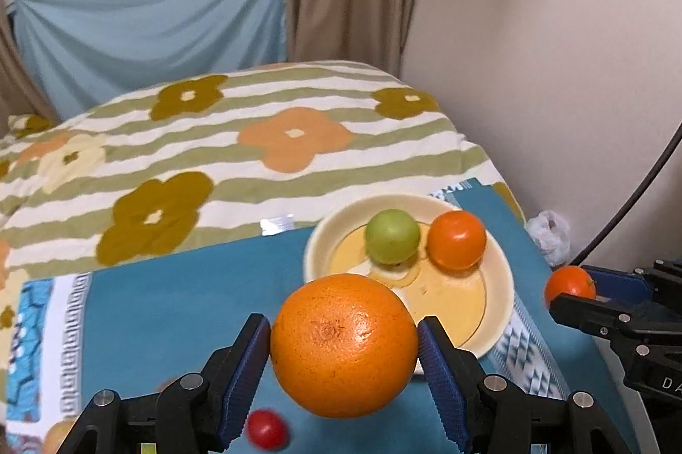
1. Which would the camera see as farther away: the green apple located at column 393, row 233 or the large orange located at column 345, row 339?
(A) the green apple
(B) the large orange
(A)
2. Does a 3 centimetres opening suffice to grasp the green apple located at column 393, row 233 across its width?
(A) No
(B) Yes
(A)
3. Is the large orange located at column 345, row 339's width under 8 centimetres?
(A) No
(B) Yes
(B)
